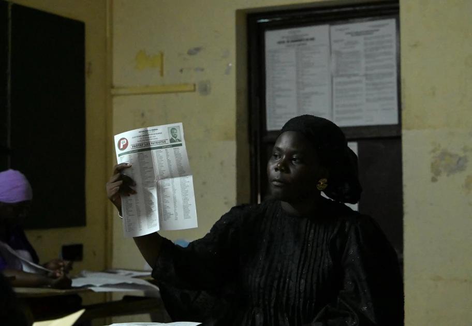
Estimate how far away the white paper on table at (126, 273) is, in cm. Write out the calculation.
Opposite edges: (107, 271), (151, 274)
Real span ≈ 25.7 cm
Span in pixels = sqrt((151 - 107)^2 + (274 - 271)^2) = 44 px
Focal length ≈ 670 px
Distance from the camera = focal length * real span / span in pixels = 670 * 25.7 / 44 = 391.3 cm
